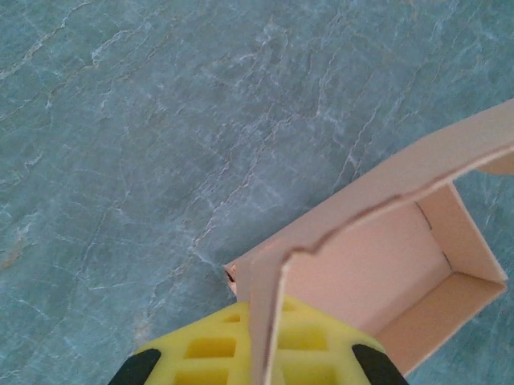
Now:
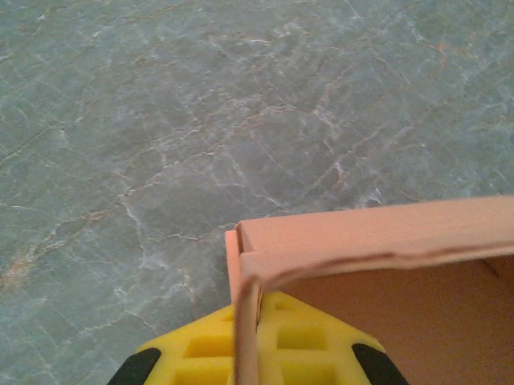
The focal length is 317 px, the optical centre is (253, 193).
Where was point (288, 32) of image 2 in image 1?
[269, 36]
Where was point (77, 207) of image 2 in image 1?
[161, 269]
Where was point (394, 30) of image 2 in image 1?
out of view
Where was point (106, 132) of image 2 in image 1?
[154, 197]
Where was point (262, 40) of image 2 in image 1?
[249, 54]
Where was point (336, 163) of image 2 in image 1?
[349, 156]
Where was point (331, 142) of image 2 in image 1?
[339, 138]
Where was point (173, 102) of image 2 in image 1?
[196, 148]
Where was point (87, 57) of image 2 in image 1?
[106, 131]
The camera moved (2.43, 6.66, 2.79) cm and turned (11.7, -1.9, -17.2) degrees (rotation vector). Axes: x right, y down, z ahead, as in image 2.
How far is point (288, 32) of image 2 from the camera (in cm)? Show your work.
Same point in image 1: (269, 36)
Lens distortion: small
With the camera's turn undone = (269, 36) rotated by (-11.7, 1.9, 17.2) degrees = (311, 121)
Shift in y = 121 − 32 = 89 px
Pixels from centre = 121 − 193 = -72 px
Depth = (focal length × move down − pixels from centre × move ahead) ÷ shift = (317 × 6.66 − (-72) × 2.79) ÷ 89 = (2111.22 − (-200.88)) ÷ 89 = 2312.1 ÷ 89 = 26.0 cm
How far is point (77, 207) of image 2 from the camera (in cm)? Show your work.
Same point in image 1: (161, 269)
Lens distortion: small
With the camera's turn undone = (161, 269) rotated by (-11.7, 1.9, 17.2) degrees = (138, 308)
Shift in y = 308 − 207 = 101 px
Pixels from centre = 308 − 193 = 115 px
Depth = (focal length × move down − pixels from centre × move ahead) ÷ shift = (317 × 6.66 − 115 × 2.79) ÷ 101 = (2111.22 − 320.85) ÷ 101 = 1790.37 ÷ 101 = 17.7 cm
